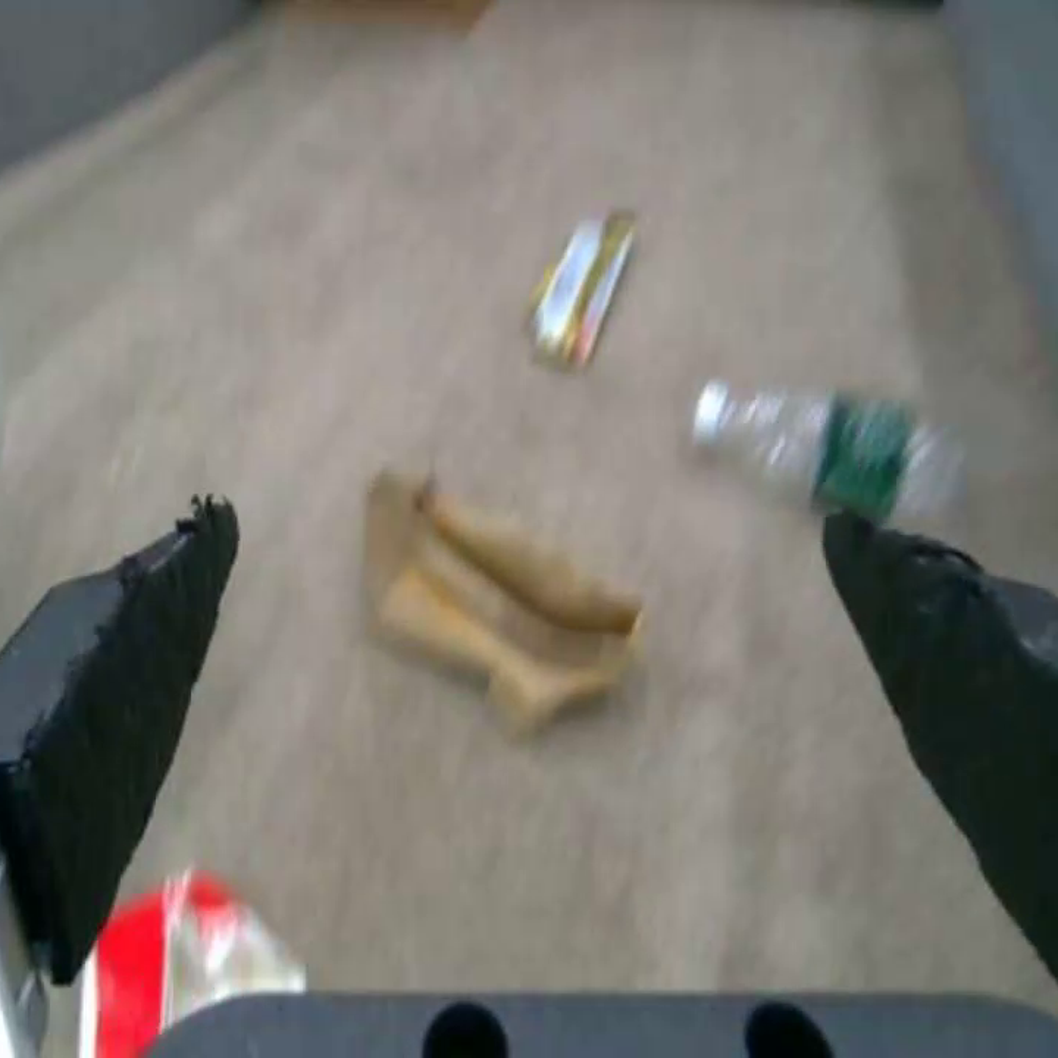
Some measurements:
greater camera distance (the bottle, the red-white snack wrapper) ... The bottle
